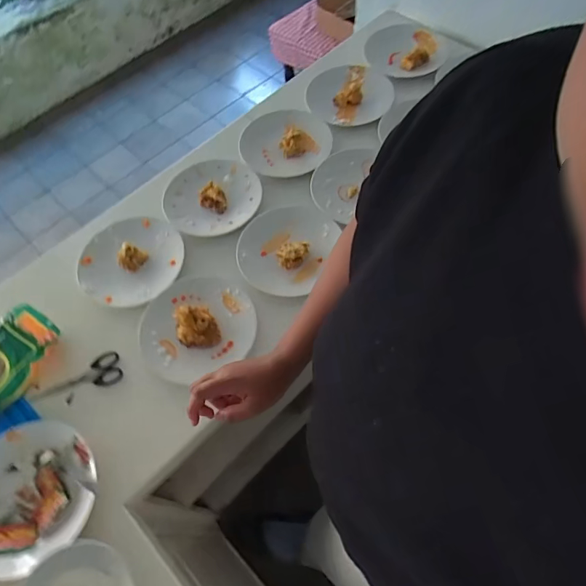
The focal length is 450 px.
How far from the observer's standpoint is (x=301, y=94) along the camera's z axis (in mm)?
1074

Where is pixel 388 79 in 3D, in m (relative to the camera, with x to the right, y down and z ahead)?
(0.229, -0.510, 1.066)

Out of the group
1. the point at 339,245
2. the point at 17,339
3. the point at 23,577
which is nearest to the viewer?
the point at 339,245

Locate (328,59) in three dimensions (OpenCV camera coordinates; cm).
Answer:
(8.8, -56.9, 108.8)

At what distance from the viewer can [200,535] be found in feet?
3.904

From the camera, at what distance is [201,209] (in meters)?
0.925

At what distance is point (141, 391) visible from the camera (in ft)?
2.442

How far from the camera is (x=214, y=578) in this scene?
1.117 metres

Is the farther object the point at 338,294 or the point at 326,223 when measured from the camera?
the point at 326,223

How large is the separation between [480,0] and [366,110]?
14.98 inches

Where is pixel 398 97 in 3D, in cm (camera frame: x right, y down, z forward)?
(24.1, -44.5, 101.6)

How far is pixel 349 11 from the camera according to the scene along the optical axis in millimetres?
1851

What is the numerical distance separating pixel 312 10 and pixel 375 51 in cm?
87.0

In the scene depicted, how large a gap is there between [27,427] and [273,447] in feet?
2.450

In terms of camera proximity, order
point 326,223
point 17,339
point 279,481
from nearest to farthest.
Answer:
point 17,339
point 326,223
point 279,481

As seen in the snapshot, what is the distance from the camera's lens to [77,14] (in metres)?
2.287

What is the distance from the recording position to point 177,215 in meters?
0.917

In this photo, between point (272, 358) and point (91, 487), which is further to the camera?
point (91, 487)

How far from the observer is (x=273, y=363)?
0.544 meters

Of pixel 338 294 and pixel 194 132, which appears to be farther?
pixel 194 132

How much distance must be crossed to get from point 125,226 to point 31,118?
2066 millimetres

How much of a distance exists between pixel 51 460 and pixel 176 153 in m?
1.806

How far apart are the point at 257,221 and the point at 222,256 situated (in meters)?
0.097
